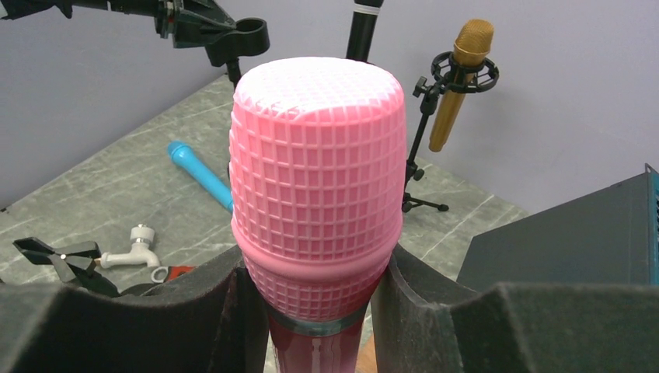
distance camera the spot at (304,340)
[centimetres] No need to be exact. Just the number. 10
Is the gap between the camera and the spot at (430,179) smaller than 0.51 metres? no
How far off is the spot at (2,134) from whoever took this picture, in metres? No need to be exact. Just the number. 0.63
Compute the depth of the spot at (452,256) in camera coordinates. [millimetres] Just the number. 641
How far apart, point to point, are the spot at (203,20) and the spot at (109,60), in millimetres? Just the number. 412
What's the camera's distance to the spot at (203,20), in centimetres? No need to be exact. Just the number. 46
